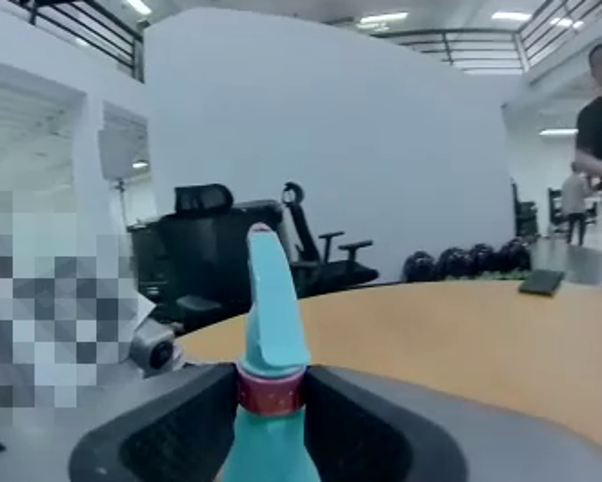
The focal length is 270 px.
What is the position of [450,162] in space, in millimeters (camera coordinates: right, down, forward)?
(1517, -774, 2572)

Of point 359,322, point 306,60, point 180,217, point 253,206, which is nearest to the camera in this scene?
point 359,322

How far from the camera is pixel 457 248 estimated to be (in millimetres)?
2641

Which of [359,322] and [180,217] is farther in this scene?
[180,217]

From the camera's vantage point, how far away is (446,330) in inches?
16.44

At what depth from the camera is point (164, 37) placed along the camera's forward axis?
2.541 metres

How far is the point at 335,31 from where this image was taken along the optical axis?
2485 mm

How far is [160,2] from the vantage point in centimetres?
277.5

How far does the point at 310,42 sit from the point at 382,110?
104.6 centimetres

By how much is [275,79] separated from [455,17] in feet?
12.332

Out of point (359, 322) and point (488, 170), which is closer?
point (359, 322)

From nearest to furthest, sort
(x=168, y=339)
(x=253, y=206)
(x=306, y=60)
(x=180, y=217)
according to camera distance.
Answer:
(x=168, y=339), (x=180, y=217), (x=253, y=206), (x=306, y=60)

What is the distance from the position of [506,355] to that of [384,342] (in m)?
0.173

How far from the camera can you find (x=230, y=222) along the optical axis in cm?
160.7

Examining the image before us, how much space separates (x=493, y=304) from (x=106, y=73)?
3.594 m

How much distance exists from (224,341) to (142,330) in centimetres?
35.9

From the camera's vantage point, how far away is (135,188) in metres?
3.088

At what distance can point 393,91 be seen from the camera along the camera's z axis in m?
2.515

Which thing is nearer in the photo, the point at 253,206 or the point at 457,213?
the point at 253,206

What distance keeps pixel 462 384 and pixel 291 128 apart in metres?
2.600

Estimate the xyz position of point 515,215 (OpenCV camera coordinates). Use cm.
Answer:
(234.4, -26.2, 262.5)

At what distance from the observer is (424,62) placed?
8.230 ft

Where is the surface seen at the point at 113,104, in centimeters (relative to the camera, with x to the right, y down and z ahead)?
(-198.5, -149.0, 232.9)
